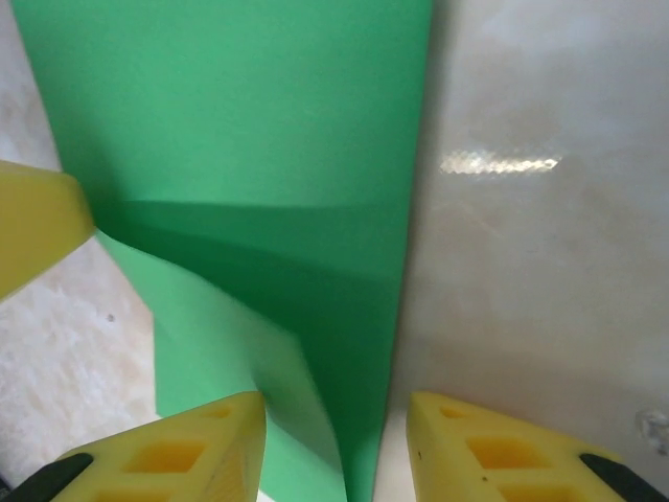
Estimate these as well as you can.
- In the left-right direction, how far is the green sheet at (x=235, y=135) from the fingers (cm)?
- It's 2.4 cm left.
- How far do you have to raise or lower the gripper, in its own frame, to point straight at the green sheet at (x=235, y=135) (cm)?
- Shift 5.5 cm up.
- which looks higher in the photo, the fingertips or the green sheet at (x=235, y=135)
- In the photo, the green sheet at (x=235, y=135) appears higher than the fingertips.
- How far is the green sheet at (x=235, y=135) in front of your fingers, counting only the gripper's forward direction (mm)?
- The green sheet at (x=235, y=135) is 33 mm ahead.
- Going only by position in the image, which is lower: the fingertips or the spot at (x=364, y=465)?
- The spot at (x=364, y=465) is lower in the image.
